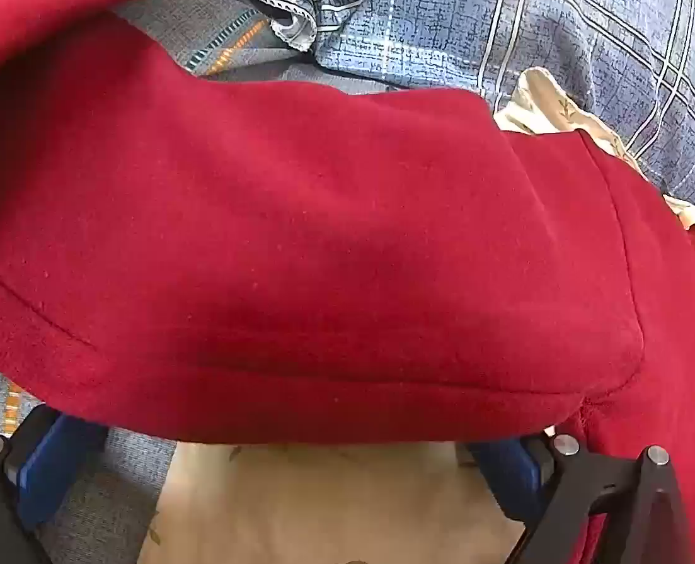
I'm trying to tell which is farther from the camera, the surface at (22, 384) or the surface at (390, 273).

the surface at (390, 273)

Please identify which of the surface at (489, 482) and the surface at (161, 5) is nearest the camera.

the surface at (489, 482)

i need the depth for the surface at (186, 70)
(in centimetres)

12.0 cm

Depth reading at the surface at (367, 201)? (in centimetres)

10.9 cm

Is the surface at (496, 215) more distant from the camera than 7 cm? Yes or no?

yes

What's the spatial distance between the surface at (489, 482) and the surface at (22, 384)? (in centimetres)

11.5 cm

How far would I have to move to get from the surface at (186, 70) to the surface at (367, 201) in a straight line? (in centimetres)

8.6 cm

